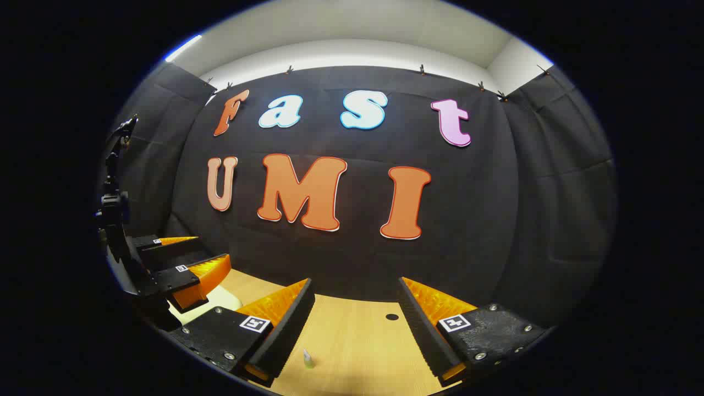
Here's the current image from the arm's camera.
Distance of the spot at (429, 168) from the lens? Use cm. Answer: 58.9
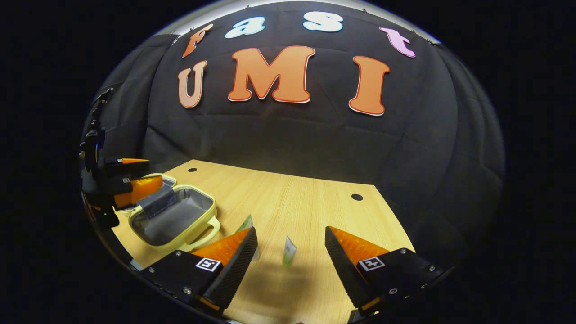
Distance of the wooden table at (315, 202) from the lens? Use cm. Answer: 50.8
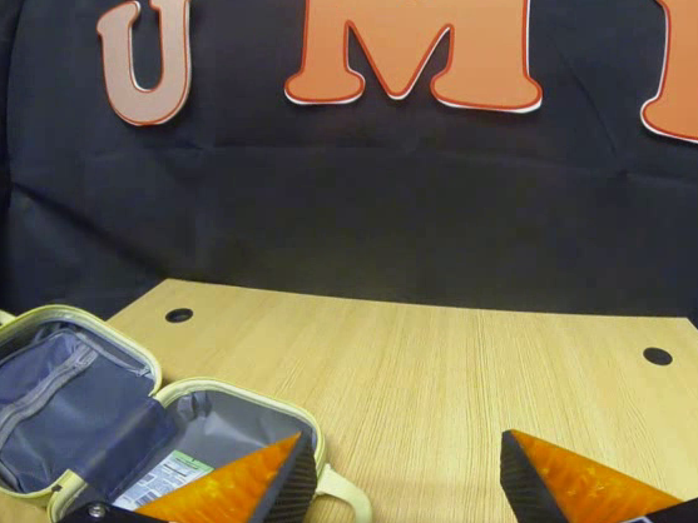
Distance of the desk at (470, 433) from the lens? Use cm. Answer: 41.2
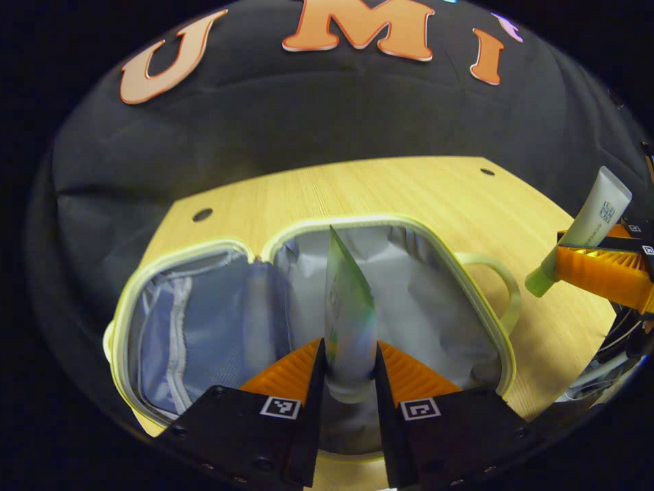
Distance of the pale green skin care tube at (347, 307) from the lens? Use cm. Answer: 10.2
